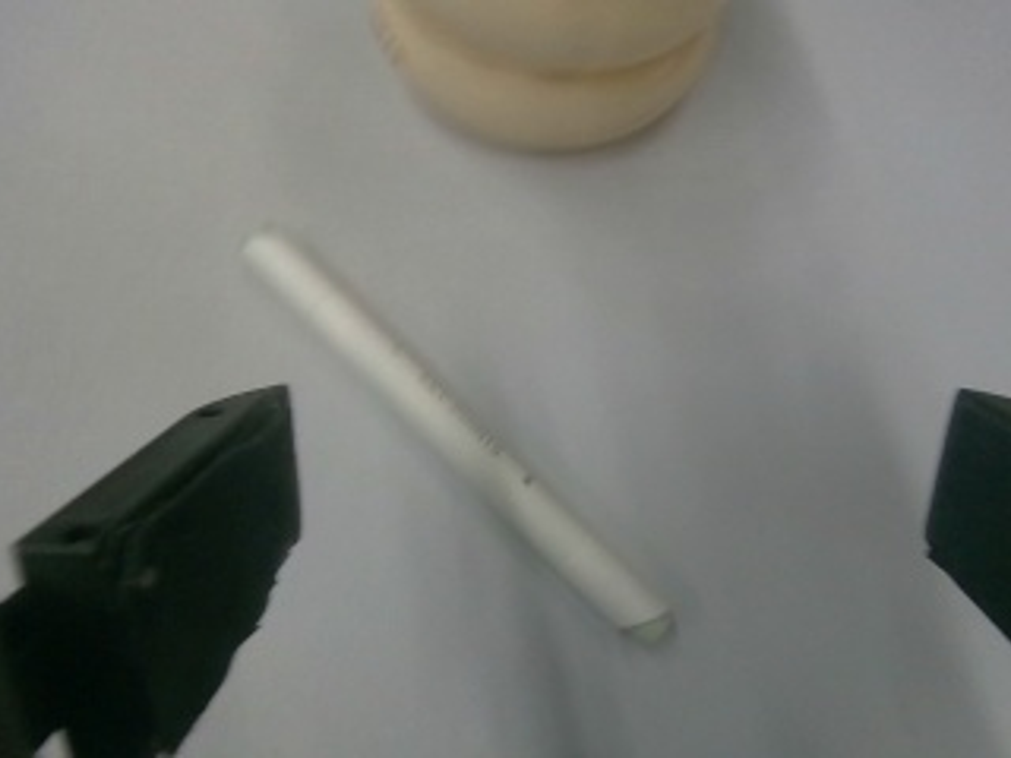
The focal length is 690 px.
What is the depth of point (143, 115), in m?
0.20
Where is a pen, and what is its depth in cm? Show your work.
Location: (459, 434)
Edges: (254, 234), (661, 637)
Size in the image = √((661 - 254)² + (637 - 234)²) = 573 px
Physical size ≈ 15.3 cm
Depth = focal length × physical size / size in the image = 690 × 15.3 / 573 = 18.4 cm
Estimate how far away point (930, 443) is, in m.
0.20
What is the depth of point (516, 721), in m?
0.16
